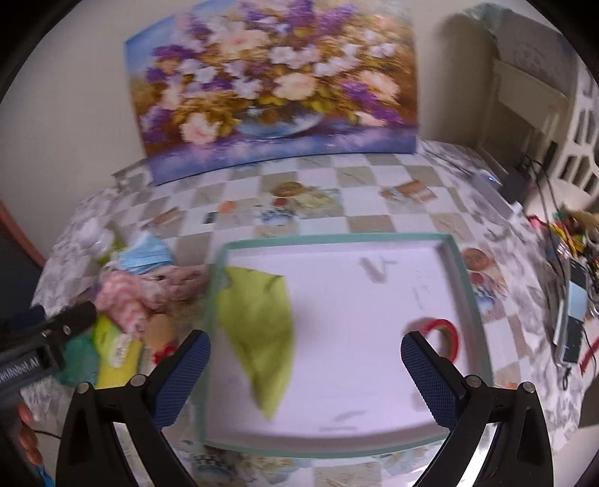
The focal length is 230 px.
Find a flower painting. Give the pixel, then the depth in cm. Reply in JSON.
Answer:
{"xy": [277, 86], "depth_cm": 32.8}

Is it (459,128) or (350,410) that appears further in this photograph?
(459,128)

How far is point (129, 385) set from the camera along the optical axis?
56mm

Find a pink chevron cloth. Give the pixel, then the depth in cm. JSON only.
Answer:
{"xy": [124, 296], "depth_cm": 20.6}

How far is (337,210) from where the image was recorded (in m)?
0.329

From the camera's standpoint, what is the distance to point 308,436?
17.5cm

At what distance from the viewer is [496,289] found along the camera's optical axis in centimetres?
23.2

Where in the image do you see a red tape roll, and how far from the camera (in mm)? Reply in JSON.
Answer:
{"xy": [446, 332], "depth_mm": 211}

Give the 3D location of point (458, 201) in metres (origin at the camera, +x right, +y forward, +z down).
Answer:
(0.269, 0.324, -0.109)

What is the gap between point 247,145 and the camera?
402 millimetres

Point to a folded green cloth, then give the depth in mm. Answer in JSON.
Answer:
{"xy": [262, 330], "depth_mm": 229}

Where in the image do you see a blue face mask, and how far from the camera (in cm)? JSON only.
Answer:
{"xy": [144, 255], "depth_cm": 26.5}

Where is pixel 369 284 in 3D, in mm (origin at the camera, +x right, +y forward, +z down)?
(77, 259, 24)

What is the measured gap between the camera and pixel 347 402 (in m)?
0.191

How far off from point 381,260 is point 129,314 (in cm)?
30.5

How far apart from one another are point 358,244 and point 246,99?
13.38 inches

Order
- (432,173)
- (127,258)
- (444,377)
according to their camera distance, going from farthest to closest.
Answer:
(432,173) → (127,258) → (444,377)

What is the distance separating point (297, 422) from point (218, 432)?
85 mm

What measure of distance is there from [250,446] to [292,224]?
284 mm

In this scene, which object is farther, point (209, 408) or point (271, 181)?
point (271, 181)

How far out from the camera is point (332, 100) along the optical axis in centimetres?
34.7

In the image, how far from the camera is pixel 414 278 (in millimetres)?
256
